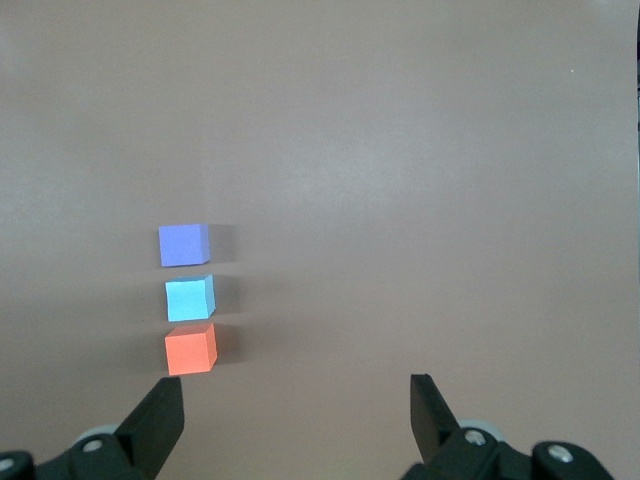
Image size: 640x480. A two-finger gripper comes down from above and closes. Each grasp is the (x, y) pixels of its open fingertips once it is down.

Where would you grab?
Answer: [[186, 221], [189, 266]]

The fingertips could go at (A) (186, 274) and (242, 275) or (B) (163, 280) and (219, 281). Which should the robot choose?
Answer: B

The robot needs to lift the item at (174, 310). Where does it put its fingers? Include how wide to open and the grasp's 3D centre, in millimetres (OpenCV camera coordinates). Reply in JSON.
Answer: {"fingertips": [[173, 275], [210, 318]], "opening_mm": 90, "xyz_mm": [-206, 87, 609]}

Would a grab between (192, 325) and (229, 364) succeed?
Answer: No

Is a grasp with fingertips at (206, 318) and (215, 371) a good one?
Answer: Yes

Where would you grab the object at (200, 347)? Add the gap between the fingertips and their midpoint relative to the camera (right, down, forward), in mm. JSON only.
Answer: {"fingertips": [[194, 319], [199, 373]], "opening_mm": 88, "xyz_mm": [-200, 168, 617]}

